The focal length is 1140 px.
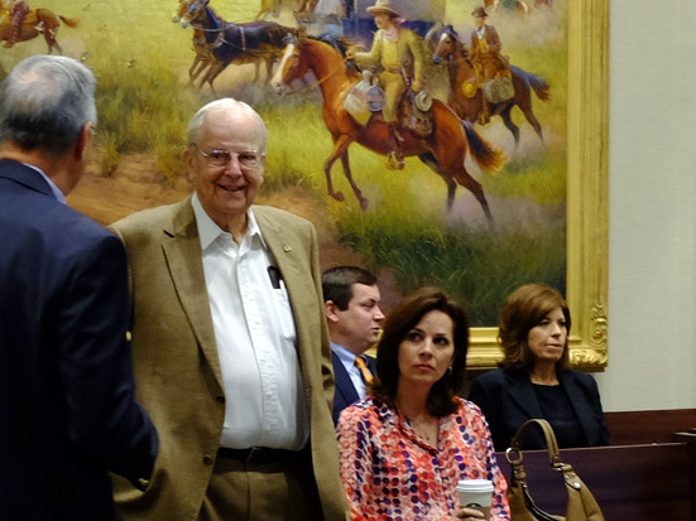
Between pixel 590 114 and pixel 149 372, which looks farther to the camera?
pixel 590 114

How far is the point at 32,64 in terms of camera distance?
270 centimetres

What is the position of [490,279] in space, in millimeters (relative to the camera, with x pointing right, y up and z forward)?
(943, -125, 7534)

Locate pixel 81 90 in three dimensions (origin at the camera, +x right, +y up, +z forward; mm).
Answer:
(-634, 405, 2719)

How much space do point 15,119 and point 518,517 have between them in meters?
2.61

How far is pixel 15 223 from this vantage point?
2.60 meters

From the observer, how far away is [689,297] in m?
8.38

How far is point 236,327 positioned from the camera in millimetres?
3544

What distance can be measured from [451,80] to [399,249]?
3.81 ft

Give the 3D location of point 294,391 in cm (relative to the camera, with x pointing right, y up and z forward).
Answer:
(-16, -41, 354)

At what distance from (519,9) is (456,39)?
56 centimetres

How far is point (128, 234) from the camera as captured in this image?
3.55 metres

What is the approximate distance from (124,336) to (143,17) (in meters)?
4.37

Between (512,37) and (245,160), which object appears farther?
(512,37)

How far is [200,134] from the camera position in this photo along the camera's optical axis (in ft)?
11.9

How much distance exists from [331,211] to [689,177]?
2.91 m

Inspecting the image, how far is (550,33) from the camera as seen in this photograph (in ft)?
25.5

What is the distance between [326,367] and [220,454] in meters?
0.51

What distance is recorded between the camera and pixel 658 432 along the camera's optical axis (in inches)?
287

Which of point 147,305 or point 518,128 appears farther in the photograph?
point 518,128

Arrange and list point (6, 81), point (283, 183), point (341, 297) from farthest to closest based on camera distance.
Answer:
point (283, 183) → point (341, 297) → point (6, 81)

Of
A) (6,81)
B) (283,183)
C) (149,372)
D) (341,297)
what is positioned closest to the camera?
(6,81)

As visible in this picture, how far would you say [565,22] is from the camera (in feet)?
25.7
